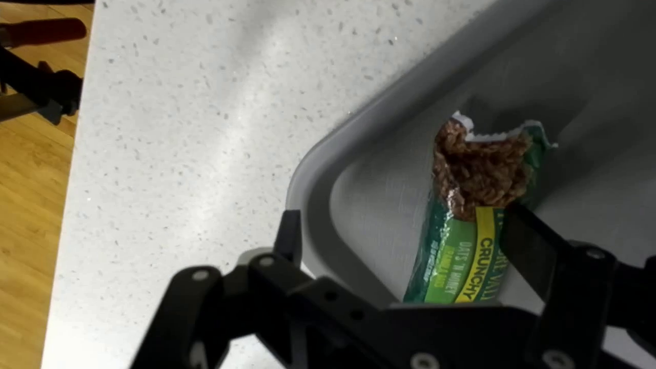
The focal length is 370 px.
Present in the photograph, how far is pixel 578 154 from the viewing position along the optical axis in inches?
6.49

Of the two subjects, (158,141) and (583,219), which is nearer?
(583,219)

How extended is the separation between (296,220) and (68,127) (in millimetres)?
1509

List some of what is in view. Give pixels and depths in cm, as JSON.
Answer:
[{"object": "green bar", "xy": [471, 205], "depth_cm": 15.5}]

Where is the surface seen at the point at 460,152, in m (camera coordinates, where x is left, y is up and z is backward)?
(-0.052, 0.011, -0.151)

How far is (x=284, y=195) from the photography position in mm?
210

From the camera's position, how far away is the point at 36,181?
1471 millimetres

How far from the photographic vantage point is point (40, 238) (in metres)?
1.62

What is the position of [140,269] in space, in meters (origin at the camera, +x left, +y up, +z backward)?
(0.135, -0.063, -0.263)

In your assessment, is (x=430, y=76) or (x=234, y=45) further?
(x=234, y=45)

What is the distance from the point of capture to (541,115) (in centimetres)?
16.1

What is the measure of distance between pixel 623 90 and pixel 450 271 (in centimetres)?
10.2

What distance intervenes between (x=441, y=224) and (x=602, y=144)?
3.02 inches

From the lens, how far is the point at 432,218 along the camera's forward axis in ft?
0.55

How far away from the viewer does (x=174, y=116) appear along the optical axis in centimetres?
20.1

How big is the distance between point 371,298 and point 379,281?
0.43 inches

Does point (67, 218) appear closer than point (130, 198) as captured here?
No

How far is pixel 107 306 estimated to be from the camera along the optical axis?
291 mm
